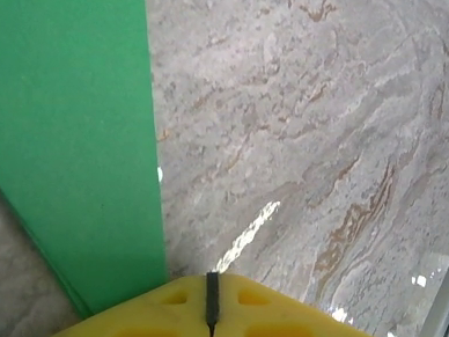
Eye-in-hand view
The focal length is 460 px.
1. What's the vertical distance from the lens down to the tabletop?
about 0.068 m
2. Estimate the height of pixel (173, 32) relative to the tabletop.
about 0.000 m
